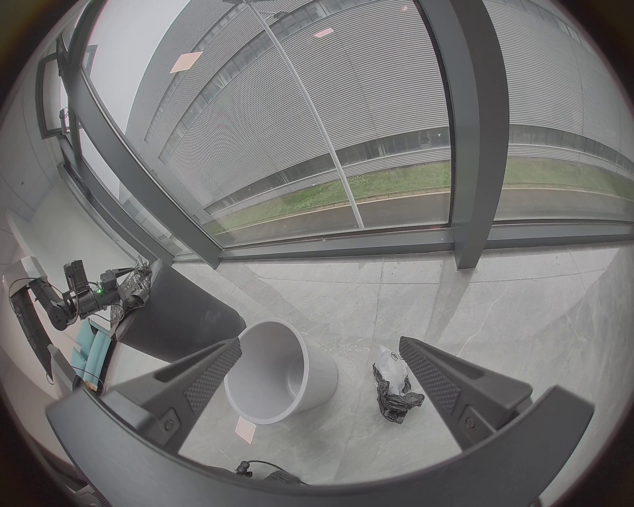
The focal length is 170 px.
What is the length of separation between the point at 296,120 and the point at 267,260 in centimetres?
72.3

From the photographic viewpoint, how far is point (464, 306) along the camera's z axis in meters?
0.388

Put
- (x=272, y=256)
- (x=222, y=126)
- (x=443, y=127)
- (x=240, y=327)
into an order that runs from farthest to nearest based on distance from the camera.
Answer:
(x=272, y=256), (x=240, y=327), (x=222, y=126), (x=443, y=127)

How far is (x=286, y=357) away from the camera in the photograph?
0.491 meters

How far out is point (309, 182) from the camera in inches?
22.67

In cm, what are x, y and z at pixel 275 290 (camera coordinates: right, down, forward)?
(-19.0, 16.6, 77.7)

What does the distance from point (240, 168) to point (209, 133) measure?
0.612 ft

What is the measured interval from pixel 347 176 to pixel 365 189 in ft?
0.247

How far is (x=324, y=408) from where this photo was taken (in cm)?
39.0

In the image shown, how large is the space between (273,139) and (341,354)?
70.5 cm

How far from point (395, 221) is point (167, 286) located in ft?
2.647

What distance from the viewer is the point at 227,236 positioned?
1064 mm

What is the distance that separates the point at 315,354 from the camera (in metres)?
0.335

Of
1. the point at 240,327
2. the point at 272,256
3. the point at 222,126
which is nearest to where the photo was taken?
the point at 222,126

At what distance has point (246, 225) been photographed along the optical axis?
896 millimetres

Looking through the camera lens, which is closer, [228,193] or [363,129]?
[363,129]

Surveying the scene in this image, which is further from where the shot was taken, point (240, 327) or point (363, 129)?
point (240, 327)

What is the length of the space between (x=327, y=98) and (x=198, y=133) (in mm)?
517

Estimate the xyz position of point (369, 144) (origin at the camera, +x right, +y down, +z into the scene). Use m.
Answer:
(0.146, -0.305, 0.411)

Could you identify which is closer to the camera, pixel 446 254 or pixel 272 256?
pixel 446 254

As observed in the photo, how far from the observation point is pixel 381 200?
1.802 ft

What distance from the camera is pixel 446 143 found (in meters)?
0.331

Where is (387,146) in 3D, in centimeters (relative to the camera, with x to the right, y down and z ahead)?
(19.4, -29.6, 40.2)
